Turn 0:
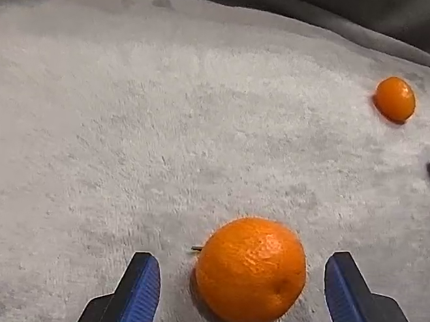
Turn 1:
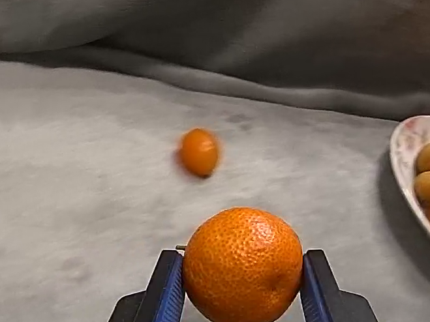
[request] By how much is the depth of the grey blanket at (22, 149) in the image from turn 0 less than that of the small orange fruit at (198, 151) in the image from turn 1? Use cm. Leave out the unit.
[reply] 7.7
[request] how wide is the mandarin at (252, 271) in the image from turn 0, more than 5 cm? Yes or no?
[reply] No
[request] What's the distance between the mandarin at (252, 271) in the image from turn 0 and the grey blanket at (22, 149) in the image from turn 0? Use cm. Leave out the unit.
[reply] 11.1
